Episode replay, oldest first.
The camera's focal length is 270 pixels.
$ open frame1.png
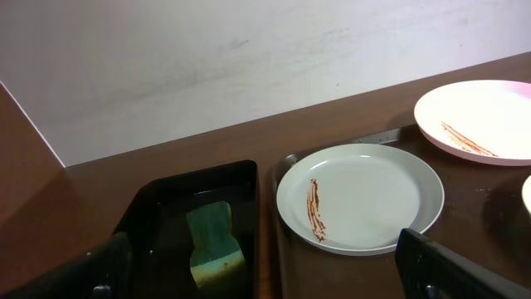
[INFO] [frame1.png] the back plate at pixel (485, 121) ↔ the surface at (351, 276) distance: 31 cm
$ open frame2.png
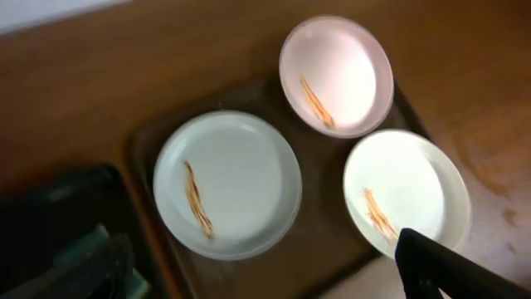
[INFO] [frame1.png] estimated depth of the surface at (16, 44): 54 cm
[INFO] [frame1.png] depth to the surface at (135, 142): 66 cm
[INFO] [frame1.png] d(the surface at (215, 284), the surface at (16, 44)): 63 cm
